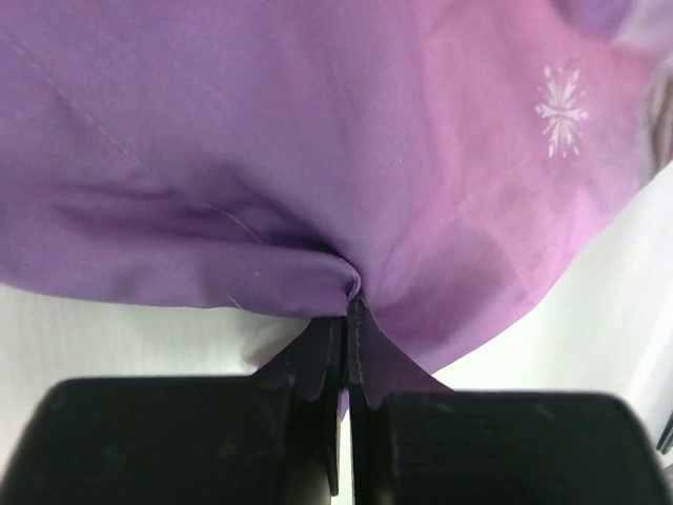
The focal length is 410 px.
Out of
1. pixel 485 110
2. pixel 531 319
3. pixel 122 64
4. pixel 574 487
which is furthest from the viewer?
pixel 531 319

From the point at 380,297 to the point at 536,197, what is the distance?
0.246 feet

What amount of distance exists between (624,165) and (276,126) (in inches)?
5.99

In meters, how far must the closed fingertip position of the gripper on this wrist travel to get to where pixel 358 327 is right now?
0.040

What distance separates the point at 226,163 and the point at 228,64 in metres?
0.024

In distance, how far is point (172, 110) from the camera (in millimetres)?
99

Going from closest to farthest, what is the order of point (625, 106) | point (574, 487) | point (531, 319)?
point (574, 487)
point (625, 106)
point (531, 319)

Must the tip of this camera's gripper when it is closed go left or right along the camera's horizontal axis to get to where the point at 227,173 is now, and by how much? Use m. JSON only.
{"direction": "left", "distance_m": 0.031}

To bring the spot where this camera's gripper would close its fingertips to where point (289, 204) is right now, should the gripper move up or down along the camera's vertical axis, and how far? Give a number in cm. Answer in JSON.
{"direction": "up", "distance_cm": 3.3}

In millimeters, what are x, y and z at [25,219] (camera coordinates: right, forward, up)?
(-73, 93, 8)

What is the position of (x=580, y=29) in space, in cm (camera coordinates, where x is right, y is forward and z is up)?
(8.2, 14.0, 7.7)

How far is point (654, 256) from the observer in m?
0.237

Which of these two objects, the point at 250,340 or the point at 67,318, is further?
the point at 250,340

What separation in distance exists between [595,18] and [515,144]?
1.89 inches

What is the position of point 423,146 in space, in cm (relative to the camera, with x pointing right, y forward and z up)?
(2.6, 13.2, 3.4)

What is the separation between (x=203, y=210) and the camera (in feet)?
0.369

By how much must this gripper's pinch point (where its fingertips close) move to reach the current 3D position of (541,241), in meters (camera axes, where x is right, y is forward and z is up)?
(0.081, 0.019, 0.024)

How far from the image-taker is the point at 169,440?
3.1 centimetres

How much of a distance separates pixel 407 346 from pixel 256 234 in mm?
76

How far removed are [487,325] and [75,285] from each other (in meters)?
0.146

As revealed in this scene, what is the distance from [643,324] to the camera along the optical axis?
27.0cm

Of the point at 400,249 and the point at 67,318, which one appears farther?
the point at 400,249

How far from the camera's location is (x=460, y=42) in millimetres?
125

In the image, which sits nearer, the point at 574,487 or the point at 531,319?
the point at 574,487

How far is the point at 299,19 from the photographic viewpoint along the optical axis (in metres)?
0.103

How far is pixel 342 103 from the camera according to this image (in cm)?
11.6

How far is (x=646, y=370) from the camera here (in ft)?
1.010
